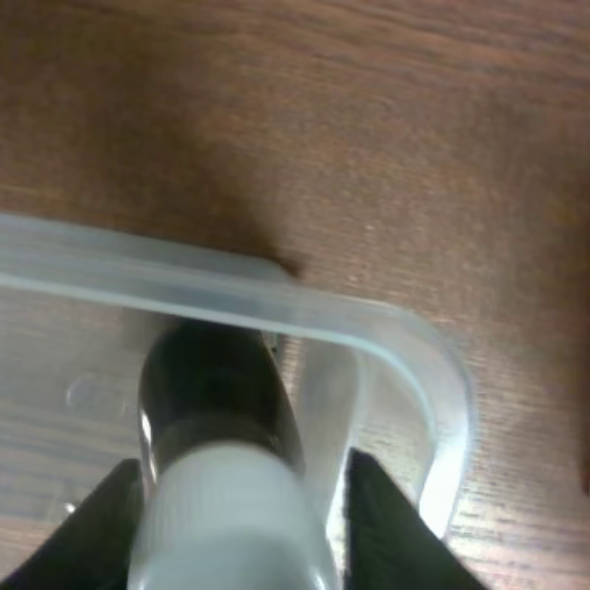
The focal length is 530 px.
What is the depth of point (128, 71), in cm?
16.5
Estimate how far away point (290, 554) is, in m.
0.07
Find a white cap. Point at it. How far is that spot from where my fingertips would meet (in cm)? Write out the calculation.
Where the fingertips would meet: pixel (222, 488), depth ≈ 9.5 cm
White cap: pixel (233, 531), depth ≈ 7.2 cm
Forward = object depth - fingertip depth = 7.2 - 9.5 = -2.3 cm
Right of the fingertips ≈ 0.2 cm
Down from the fingertips ≈ -0.3 cm
Total distance = sqrt(forward^2 + right^2 + down^2) = sqrt((-2.3)^2 + 0.2^2 + (-0.3)^2) = 2.3 cm
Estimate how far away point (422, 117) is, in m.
0.17
